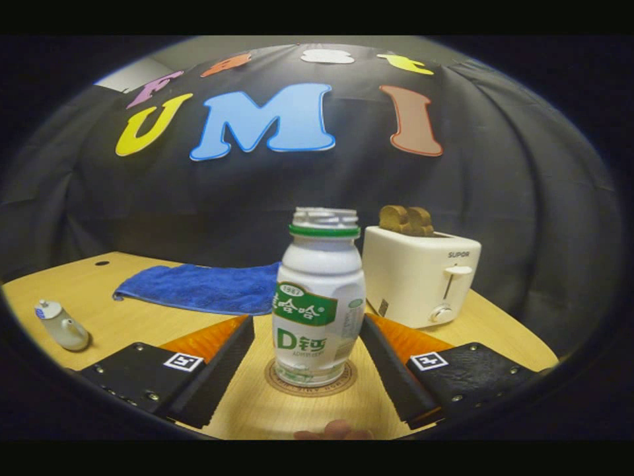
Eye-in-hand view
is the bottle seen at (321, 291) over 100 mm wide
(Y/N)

N

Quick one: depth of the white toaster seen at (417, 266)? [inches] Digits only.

8.5

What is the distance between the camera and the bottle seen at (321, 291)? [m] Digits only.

0.107

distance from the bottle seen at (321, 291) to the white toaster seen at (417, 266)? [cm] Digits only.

17.8

